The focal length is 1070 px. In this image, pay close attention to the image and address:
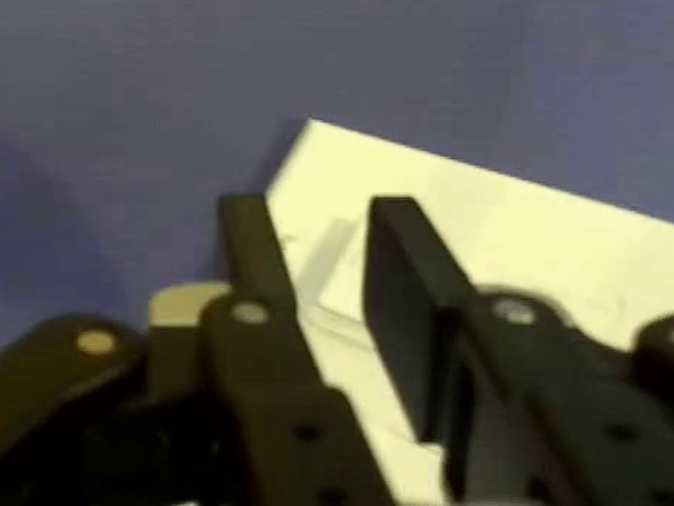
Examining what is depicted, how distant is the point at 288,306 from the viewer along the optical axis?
0.134 m

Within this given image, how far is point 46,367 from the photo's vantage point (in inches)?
4.43

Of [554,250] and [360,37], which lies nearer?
[554,250]

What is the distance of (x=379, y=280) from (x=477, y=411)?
4.4 centimetres

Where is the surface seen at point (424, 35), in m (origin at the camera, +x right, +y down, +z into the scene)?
(0.025, -0.063, 0.315)

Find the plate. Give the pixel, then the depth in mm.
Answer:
(547, 218), 277 mm

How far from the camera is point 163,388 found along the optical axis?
0.397ft

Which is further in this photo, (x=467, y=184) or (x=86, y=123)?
(x=86, y=123)

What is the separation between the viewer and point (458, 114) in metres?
0.300

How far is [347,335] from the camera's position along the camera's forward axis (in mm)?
276

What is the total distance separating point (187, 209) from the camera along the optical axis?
1.007 feet

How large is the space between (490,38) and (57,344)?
0.217 meters

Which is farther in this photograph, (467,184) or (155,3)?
(155,3)

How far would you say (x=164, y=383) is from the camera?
4.82 inches

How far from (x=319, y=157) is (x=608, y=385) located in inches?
7.67

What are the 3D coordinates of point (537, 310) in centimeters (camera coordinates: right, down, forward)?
(2.3, 0.7, 13.7)

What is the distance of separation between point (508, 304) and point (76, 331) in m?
0.052

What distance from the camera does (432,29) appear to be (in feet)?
1.033
